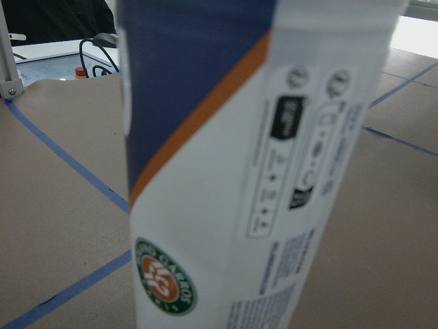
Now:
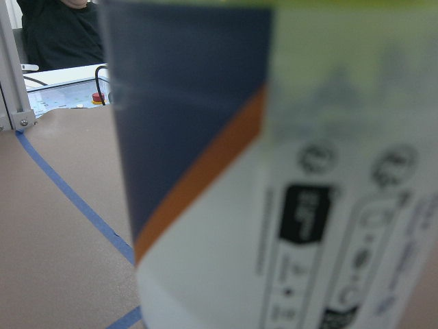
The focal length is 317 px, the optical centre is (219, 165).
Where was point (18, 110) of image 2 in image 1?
[6, 79]
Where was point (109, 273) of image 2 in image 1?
[107, 221]
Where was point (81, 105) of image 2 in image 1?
[63, 79]
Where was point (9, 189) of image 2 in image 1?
[5, 151]
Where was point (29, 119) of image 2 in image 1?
[17, 88]
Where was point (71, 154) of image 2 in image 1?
[62, 121]
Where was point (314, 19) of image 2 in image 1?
out of view
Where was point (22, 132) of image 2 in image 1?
[11, 101]
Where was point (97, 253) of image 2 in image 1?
[94, 205]
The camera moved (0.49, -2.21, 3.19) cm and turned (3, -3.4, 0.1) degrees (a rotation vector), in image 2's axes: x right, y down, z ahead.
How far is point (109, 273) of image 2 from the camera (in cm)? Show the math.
In image 1: (107, 221)
Lens distortion: small
Without the rotation = (107, 221) rotated by (-3, 3.4, -0.1) degrees = (127, 237)
Shift in y = 237 − 273 = -36 px
Pixels from centre = 237 − 165 = 72 px
Depth = (focal length × move down − pixels from centre × move ahead) ÷ shift = (317 × (-2.21) − 72 × 3.19) ÷ (-36) = (-700.57 − 229.68) ÷ (-36) = -930.25 ÷ (-36) = 25.8 cm
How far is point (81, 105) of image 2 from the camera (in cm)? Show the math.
In image 1: (63, 79)
Lens distortion: small
Without the rotation = (63, 79) rotated by (-3, 3.4, -0.1) degrees = (87, 99)
Shift in x = 87 − 81 = 6 px, too small to triangulate
Depth ≈ 76.4 cm
